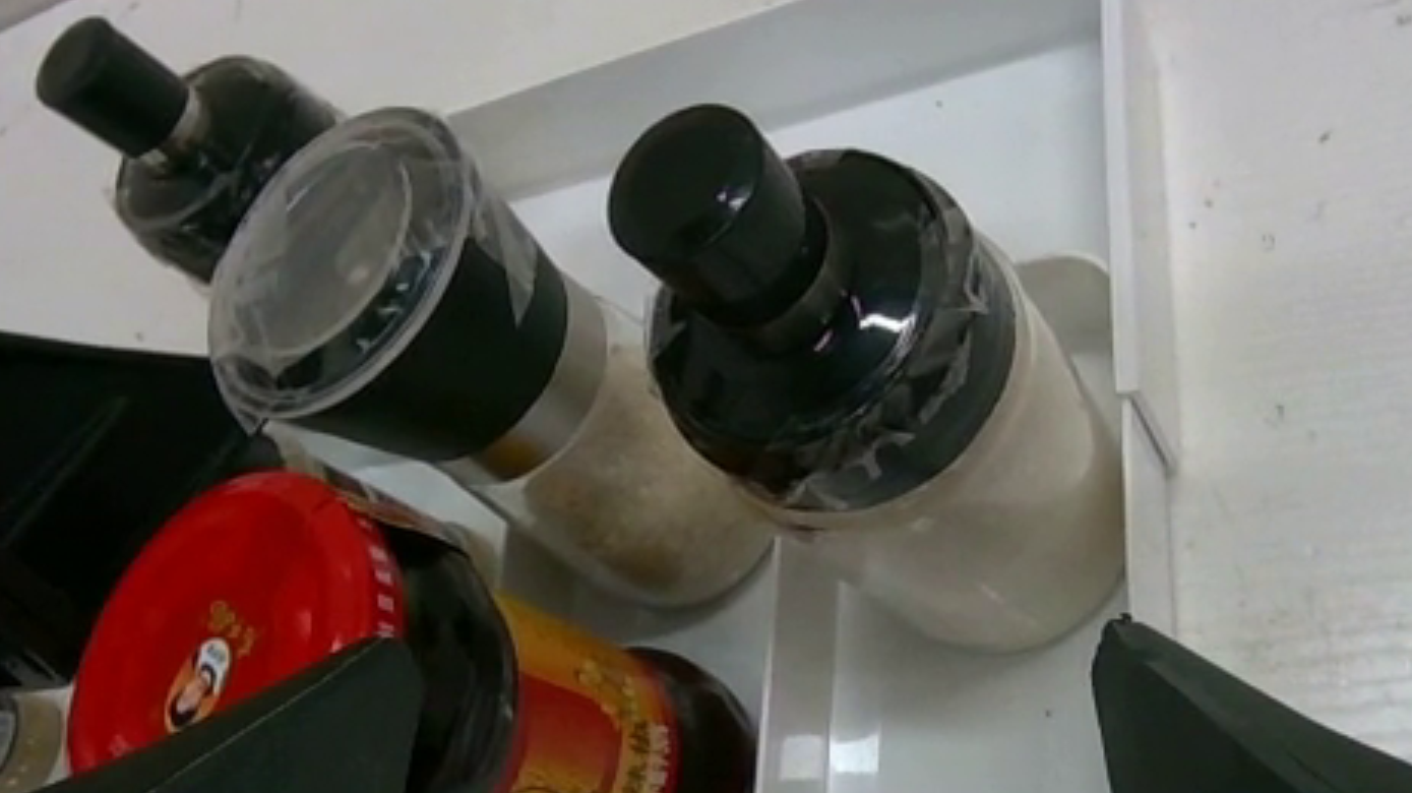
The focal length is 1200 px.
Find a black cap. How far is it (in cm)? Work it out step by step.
Pixel: (120, 93)
Endpoints: (84, 125), (141, 50)
Apparent size = sqrt((141 - 84)^2 + (125 - 50)^2) = 94 px
Actual size ≈ 2.3 cm
Distance from the camera = focal length * actual size / apparent size = 1200 * 2.3 / 94 = 29.4 cm
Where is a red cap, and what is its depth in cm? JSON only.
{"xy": [269, 574], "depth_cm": 18.4}
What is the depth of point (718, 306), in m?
0.171
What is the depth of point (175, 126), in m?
0.292
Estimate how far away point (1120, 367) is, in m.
0.240
